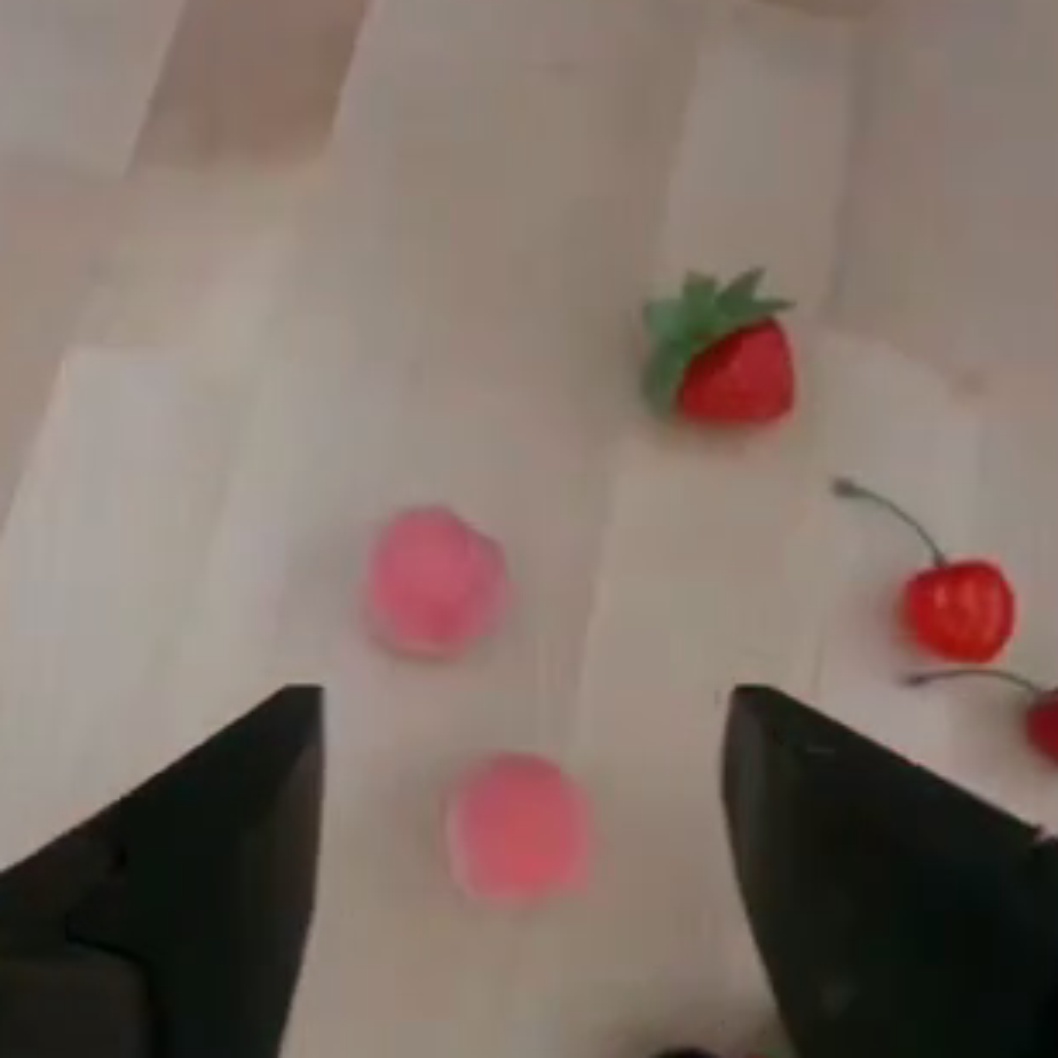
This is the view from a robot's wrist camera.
[INFO] distance camera to the small round pink fruit located at [437, 575]: 0.243 metres
[INFO] the small round pink fruit located at [437, 575]_width: 0.031 metres
